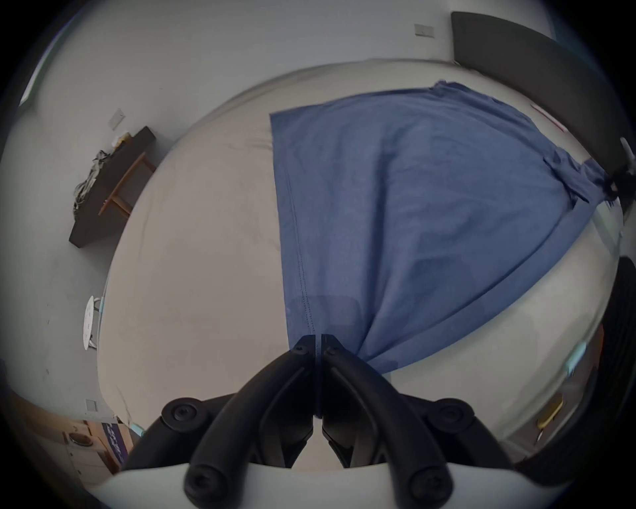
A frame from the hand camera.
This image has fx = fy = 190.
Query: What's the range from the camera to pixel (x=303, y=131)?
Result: I'd say 0.300 meters.
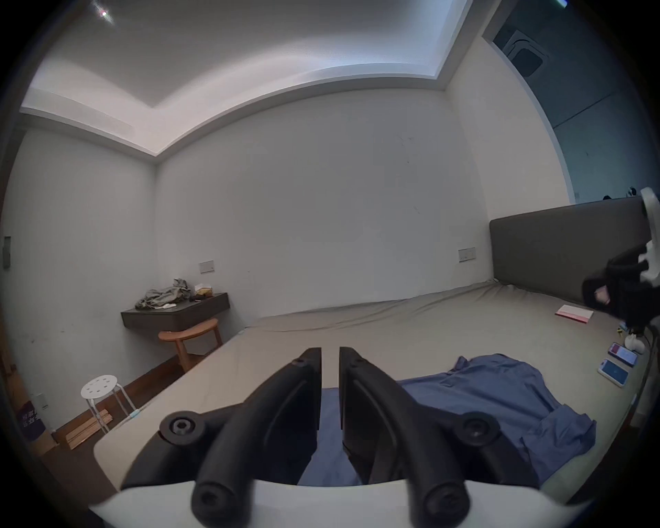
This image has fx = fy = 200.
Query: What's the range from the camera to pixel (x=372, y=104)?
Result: I'd say 1.290 meters.
